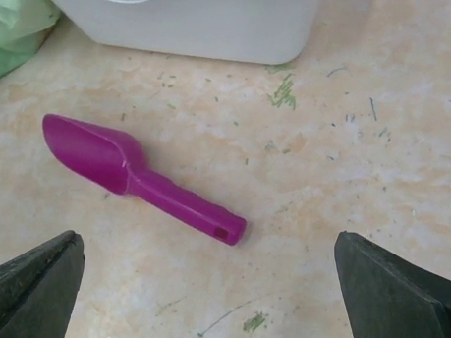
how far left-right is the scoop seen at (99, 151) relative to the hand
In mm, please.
left by 109
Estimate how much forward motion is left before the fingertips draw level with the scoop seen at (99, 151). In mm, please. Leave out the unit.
191
